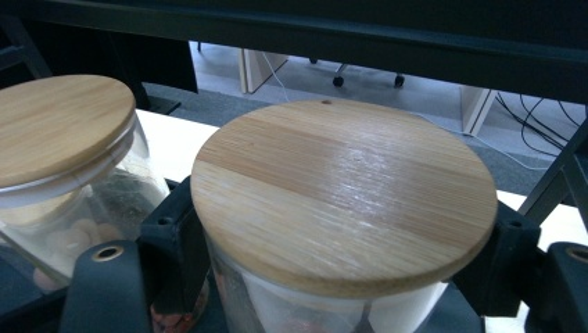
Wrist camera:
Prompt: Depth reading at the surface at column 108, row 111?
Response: approximately 4.5 in

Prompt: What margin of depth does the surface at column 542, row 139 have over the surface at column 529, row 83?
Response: approximately 53.5 in

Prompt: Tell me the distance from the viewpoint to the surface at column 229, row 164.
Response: approximately 2.8 in

